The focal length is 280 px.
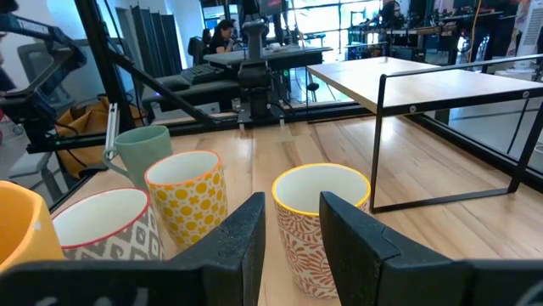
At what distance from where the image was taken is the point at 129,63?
0.667 meters

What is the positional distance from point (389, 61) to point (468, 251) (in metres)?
0.442

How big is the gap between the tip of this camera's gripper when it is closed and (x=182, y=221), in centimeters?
21.8

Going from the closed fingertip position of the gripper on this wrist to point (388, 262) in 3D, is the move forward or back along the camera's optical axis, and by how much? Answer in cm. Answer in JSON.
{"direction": "back", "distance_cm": 5.2}

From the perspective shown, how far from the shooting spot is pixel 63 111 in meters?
1.270

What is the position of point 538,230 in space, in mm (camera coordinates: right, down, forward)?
(305, 86, 309)

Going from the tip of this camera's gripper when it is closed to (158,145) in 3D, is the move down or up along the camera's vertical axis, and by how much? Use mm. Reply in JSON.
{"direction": "up", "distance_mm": 32}

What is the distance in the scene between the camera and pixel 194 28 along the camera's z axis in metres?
4.141

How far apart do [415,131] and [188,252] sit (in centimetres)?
64.6

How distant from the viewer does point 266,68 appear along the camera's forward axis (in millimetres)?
697

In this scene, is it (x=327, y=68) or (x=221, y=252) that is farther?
(x=327, y=68)

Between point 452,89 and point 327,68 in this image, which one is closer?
point 452,89

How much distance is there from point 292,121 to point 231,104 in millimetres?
405

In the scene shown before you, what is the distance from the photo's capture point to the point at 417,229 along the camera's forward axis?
13.01 inches

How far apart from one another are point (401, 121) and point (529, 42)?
4.881 metres

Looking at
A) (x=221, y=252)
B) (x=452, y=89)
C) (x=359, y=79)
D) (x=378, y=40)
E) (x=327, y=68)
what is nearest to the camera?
(x=221, y=252)

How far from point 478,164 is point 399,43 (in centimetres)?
406.5

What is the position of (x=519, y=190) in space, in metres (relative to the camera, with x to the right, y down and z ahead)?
(0.347, 0.050, 0.377)

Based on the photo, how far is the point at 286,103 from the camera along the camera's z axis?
2.514 feet

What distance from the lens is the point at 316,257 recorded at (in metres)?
0.228

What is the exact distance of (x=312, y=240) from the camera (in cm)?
22.0

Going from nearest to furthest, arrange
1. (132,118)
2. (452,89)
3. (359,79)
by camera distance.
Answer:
(452,89) → (359,79) → (132,118)

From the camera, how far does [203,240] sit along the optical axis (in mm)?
66

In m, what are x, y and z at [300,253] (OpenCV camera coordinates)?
(0.026, 0.085, 0.234)

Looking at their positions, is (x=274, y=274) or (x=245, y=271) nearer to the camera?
(x=245, y=271)

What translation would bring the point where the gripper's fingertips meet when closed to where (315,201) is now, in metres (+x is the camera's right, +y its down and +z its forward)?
(0.036, 0.031, 0.175)

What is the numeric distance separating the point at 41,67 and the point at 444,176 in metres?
1.584
